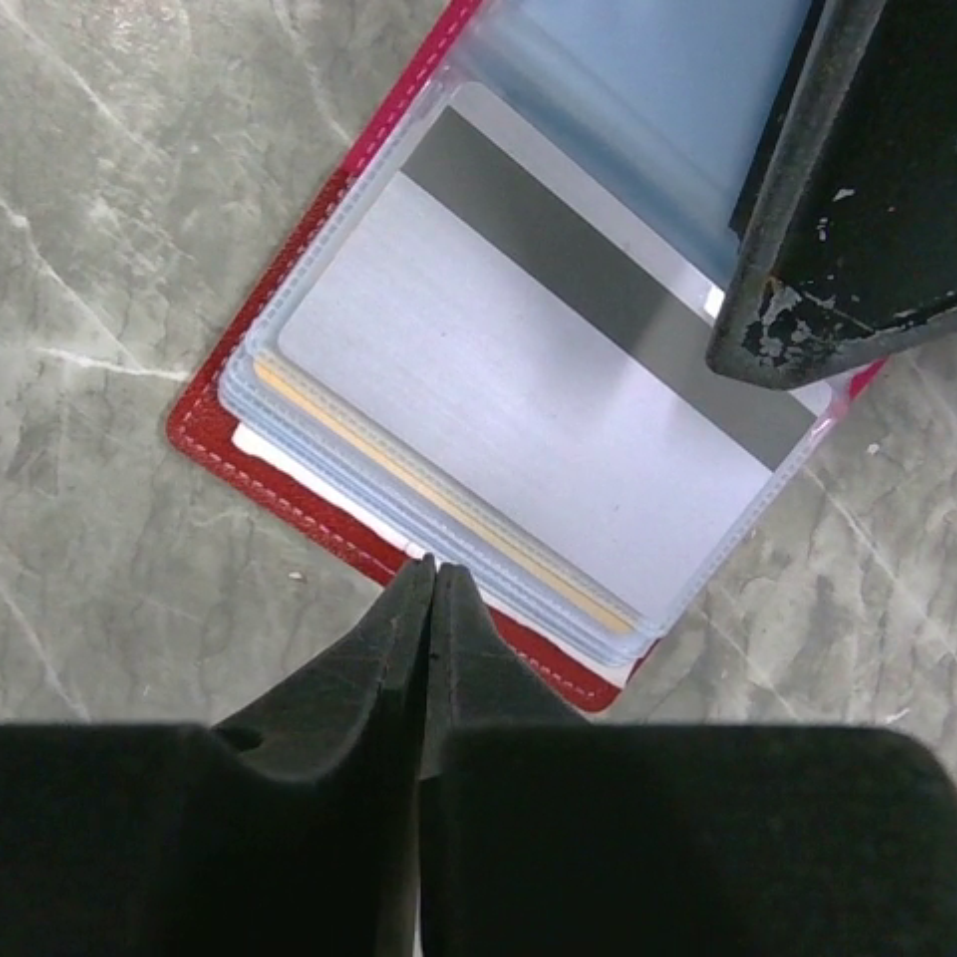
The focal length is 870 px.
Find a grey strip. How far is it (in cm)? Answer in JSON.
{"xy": [459, 168], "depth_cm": 13.9}
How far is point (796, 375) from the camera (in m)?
0.116
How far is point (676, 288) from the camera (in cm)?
14.9
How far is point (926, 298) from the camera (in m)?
0.101
